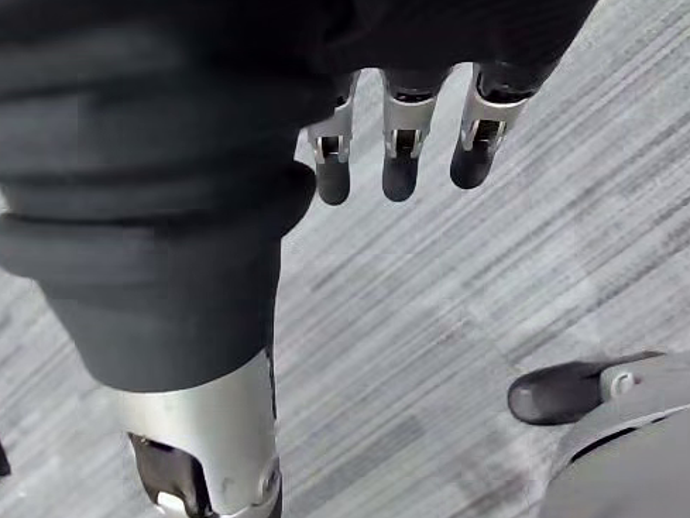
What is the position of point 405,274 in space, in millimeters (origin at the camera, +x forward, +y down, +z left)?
(589, 22, -84)

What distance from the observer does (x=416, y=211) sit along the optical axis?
0.603 meters

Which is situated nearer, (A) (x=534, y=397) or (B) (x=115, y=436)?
(A) (x=534, y=397)

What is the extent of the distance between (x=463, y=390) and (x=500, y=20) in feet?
1.711

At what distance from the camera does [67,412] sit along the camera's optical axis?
0.734 m

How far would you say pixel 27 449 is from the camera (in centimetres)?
74.8

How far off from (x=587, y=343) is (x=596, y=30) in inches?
15.88

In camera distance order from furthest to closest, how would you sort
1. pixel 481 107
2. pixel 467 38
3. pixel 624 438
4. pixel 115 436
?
1. pixel 115 436
2. pixel 624 438
3. pixel 481 107
4. pixel 467 38

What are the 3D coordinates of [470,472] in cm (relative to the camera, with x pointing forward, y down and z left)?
(51.3, 26.6, -15.7)

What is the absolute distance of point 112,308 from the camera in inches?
2.12

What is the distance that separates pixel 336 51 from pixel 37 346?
0.952m

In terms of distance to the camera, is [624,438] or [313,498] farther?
[313,498]

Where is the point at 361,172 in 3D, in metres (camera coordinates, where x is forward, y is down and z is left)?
(0.642, -0.127, -0.025)

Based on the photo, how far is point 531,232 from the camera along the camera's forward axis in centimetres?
54.9

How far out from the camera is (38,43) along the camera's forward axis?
4.1cm

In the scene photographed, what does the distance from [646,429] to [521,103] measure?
0.159 meters

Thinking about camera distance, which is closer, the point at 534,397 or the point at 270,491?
the point at 270,491

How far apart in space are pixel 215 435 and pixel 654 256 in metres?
0.578

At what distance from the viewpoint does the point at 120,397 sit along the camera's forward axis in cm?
6.2

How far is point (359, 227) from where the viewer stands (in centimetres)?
62.5

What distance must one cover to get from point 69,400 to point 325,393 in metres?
0.494

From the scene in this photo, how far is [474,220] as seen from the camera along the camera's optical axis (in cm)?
57.5

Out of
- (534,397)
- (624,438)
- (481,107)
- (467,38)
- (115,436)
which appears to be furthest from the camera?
(115,436)
